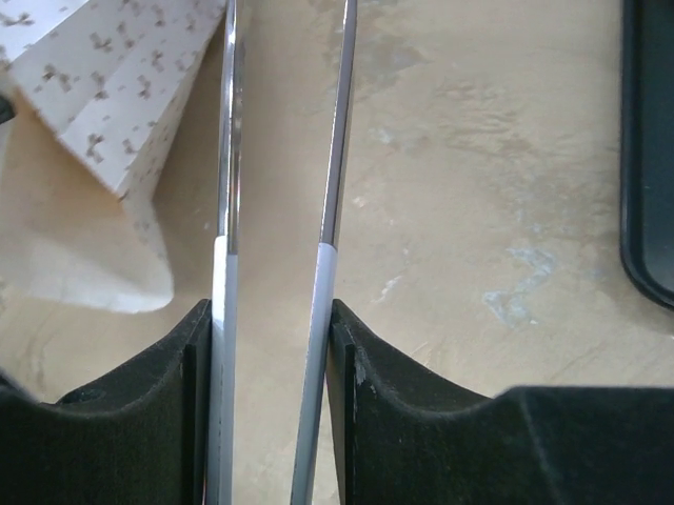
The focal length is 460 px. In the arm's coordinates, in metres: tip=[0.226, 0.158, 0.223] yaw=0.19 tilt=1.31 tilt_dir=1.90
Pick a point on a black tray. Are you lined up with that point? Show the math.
Black tray: at (669, 25)
Spot straight below the gripper: (271, 306)
Gap right in the image ≈ 0.210 m
Gap up in the image ≈ 0.230 m
Image right, in the arm's axes = (cos(yaw), sin(yaw)) = (cos(0.19), sin(0.19)) = (0.982, 0.189)
Image up, in the arm's axes = (-sin(yaw), cos(yaw)) = (-0.189, 0.982)
Move = gap right × image right + gap up × image up = 0.210 × (0.982, 0.189) + 0.230 × (-0.189, 0.982) = (0.163, 0.266) m
Target = tip + move = (0.226, 0.158) + (0.163, 0.266) = (0.389, 0.424) m
Length of the move = √(0.163² + 0.266²) = 0.312 m
Lined up (within 0.02 m)? 0.312 ≥ 0.02, so no
